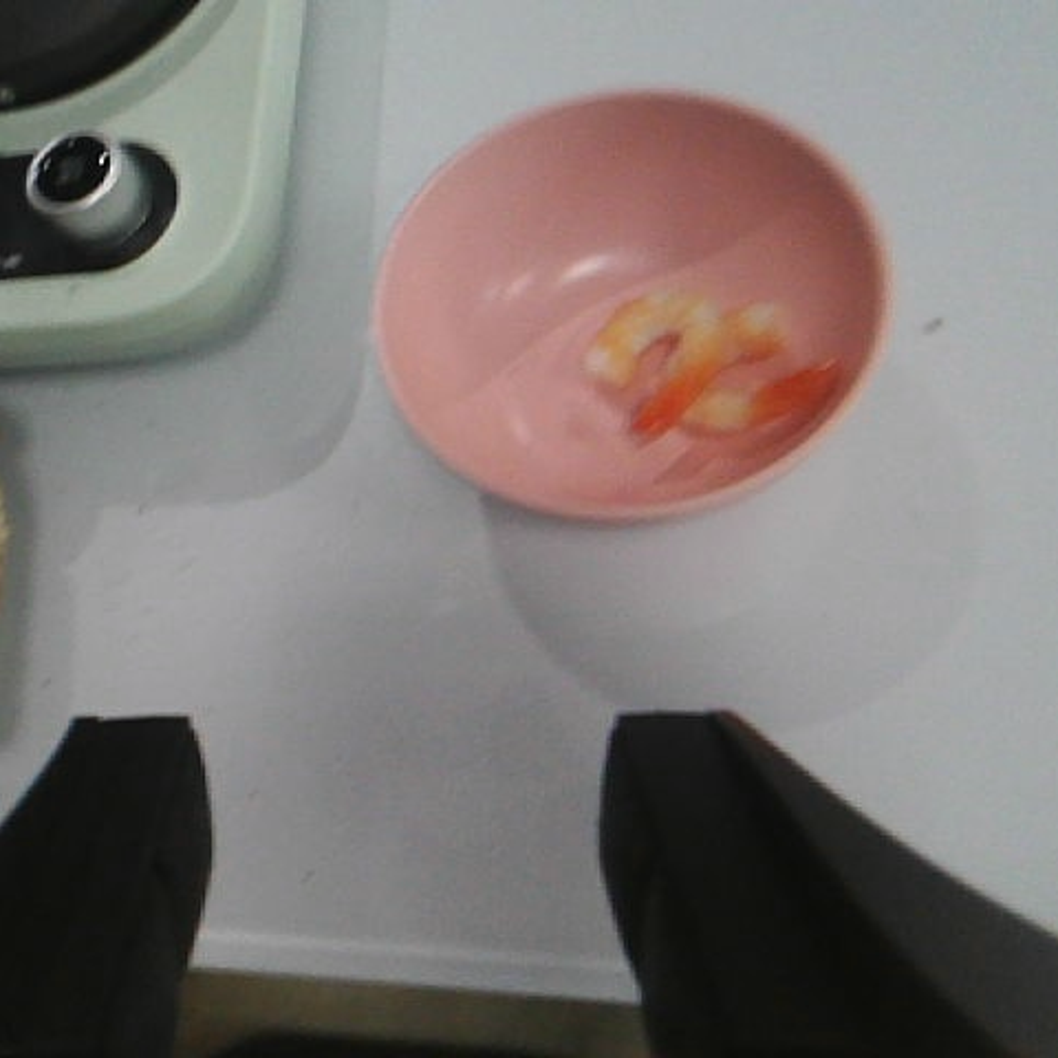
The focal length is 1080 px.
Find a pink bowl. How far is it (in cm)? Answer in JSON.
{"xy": [602, 199], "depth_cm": 33.4}
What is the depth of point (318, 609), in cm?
34.2
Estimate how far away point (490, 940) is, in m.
0.295
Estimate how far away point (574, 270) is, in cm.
34.4
